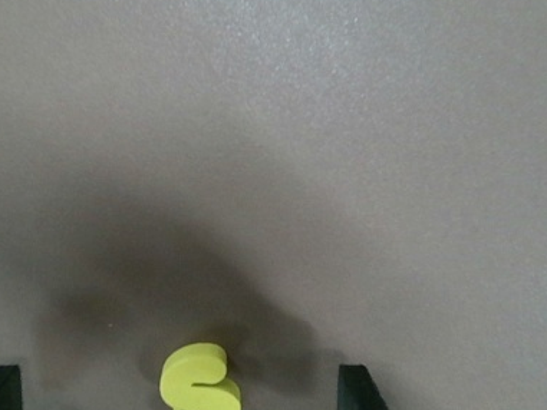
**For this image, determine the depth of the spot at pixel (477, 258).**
159 millimetres

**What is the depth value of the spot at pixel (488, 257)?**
159 millimetres

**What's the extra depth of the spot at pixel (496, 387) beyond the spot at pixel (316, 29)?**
25 millimetres

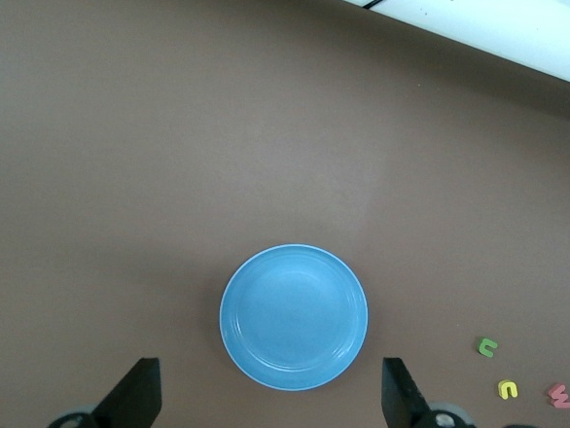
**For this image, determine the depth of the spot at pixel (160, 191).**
517 millimetres

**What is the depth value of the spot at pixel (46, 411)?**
511 millimetres

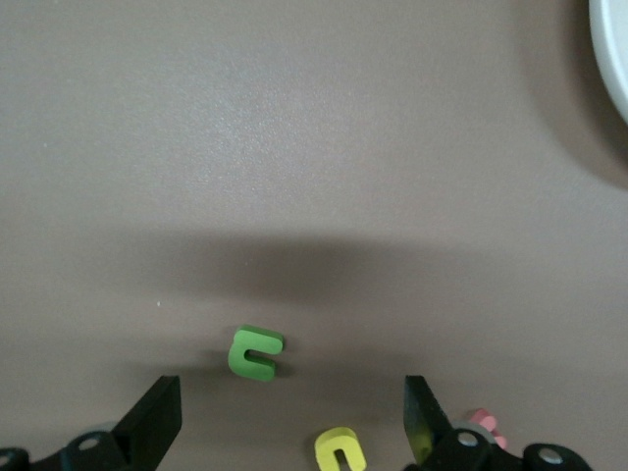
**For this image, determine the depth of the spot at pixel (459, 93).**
188 millimetres

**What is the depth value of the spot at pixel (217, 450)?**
197 millimetres

